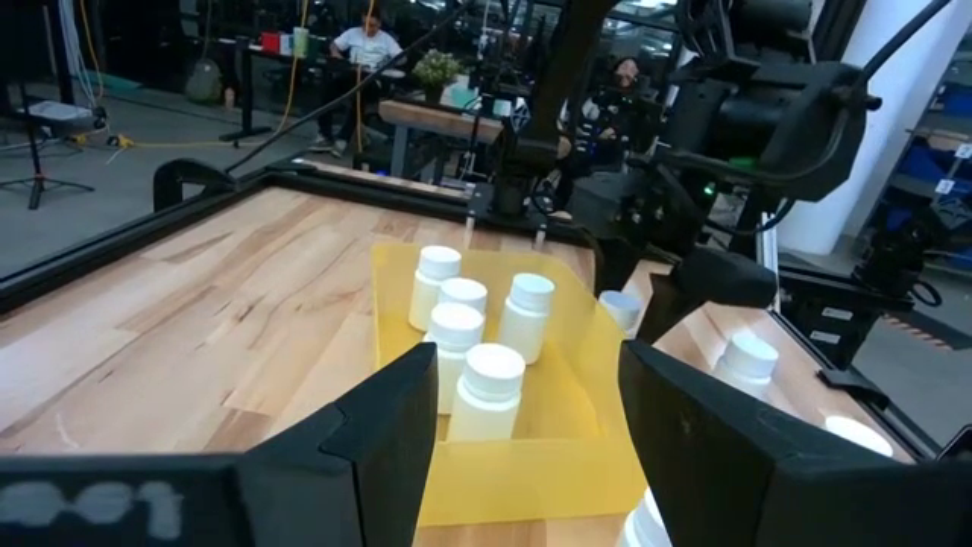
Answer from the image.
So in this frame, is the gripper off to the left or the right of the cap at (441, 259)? right
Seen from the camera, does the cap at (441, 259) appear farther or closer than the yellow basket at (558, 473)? farther
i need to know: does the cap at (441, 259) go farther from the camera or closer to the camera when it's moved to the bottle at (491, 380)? closer
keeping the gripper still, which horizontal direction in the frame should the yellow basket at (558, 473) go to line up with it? left
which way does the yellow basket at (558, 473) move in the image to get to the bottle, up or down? up
